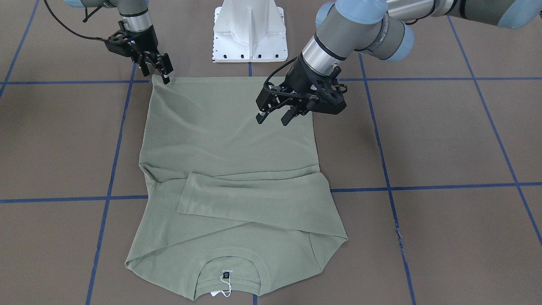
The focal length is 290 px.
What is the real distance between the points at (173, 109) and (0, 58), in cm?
62.4
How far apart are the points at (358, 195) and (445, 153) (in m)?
0.326
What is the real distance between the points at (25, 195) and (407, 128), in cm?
114.8
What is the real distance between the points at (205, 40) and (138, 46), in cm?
29.9
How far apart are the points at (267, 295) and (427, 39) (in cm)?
107.4
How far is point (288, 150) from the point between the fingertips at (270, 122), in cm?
21.3
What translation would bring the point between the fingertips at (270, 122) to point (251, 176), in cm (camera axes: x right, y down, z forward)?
-5.6, 13.9, 15.5
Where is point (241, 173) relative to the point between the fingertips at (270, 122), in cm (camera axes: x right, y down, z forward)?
-8.7, 13.2, 16.0
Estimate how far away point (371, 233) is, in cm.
80.2
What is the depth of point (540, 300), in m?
0.751
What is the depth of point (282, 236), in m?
0.775
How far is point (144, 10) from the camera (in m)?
0.775
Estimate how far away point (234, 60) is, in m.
1.021
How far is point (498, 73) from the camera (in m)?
1.067
